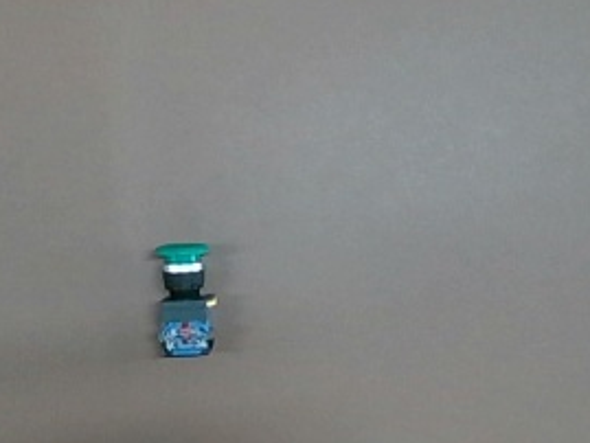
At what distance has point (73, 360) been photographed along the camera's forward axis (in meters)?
0.613

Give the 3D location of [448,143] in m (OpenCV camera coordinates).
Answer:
(0.110, -0.055, 0.622)

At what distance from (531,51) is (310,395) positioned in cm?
29.6

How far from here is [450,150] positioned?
0.622 meters

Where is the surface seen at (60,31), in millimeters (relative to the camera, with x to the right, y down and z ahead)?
(-169, -136, 612)

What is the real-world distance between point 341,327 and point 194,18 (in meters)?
0.247

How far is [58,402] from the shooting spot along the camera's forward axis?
0.613 metres

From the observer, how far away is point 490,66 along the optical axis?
62.3 centimetres

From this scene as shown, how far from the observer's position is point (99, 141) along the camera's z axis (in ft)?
2.012

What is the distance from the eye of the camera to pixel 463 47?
622mm

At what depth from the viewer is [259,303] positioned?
2.027 ft

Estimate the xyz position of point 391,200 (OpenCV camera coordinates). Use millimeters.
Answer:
(69, -14, 621)

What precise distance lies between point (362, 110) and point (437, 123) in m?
0.055

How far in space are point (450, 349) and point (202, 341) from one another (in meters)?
0.182

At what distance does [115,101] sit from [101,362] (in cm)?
19.0

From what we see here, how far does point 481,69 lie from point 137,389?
0.341 metres

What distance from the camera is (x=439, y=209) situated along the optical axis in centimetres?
62.2

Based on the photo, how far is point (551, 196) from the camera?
2.049 ft
